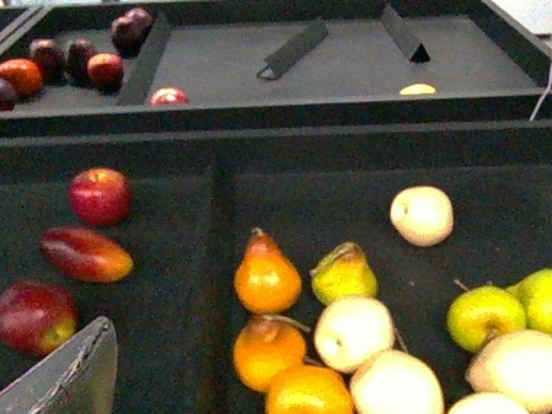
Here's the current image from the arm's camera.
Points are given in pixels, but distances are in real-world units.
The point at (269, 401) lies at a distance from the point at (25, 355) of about 28.5cm.
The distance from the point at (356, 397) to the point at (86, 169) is 60.0cm.
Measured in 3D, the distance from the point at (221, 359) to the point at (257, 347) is 4.3cm.
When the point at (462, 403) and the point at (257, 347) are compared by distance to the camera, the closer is the point at (462, 403).
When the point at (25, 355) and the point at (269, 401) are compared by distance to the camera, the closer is the point at (269, 401).
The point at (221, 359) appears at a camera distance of 59.1cm.
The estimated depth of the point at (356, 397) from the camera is 52.7cm.
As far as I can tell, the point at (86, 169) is 93.3cm from the camera.
